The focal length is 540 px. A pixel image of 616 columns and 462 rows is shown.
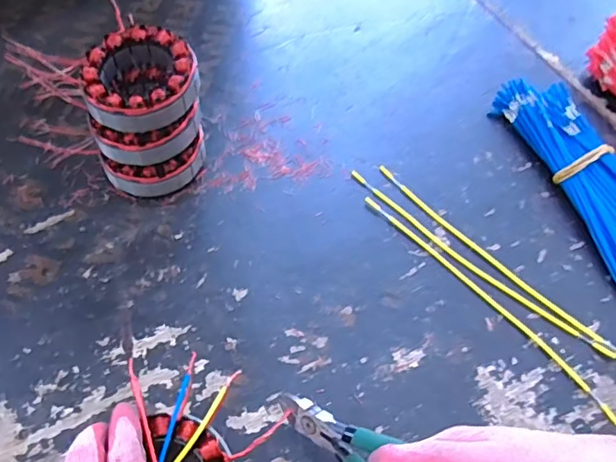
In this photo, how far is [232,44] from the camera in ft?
1.838

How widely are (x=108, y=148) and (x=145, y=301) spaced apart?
0.125m

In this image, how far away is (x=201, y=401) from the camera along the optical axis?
360 millimetres

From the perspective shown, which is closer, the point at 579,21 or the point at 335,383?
the point at 335,383

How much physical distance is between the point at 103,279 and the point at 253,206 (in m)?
0.136

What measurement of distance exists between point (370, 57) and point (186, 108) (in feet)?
0.709

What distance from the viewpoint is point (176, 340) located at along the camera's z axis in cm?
38.2

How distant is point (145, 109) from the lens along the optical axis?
384 mm

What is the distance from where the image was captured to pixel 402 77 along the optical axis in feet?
1.757

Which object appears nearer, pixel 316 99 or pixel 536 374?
pixel 536 374

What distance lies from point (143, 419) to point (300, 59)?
374 millimetres

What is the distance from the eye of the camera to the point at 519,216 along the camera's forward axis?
46.2 centimetres

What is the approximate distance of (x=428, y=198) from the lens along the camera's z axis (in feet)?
1.536

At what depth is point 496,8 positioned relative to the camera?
59.0cm

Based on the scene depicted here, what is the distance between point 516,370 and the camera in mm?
389

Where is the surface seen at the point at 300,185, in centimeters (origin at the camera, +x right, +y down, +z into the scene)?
(-0.9, -3.7, 46.4)

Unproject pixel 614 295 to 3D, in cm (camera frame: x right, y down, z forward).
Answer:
(21.5, 4.9, 42.6)

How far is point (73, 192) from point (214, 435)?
0.253m

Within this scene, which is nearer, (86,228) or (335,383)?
(335,383)

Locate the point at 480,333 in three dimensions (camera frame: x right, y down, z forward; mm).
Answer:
(119, 75, 402)

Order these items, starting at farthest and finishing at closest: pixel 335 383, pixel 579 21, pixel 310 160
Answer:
1. pixel 579 21
2. pixel 310 160
3. pixel 335 383

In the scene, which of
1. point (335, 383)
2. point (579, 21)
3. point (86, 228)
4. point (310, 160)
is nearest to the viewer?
point (335, 383)

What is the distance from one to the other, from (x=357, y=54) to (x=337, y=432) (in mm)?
369
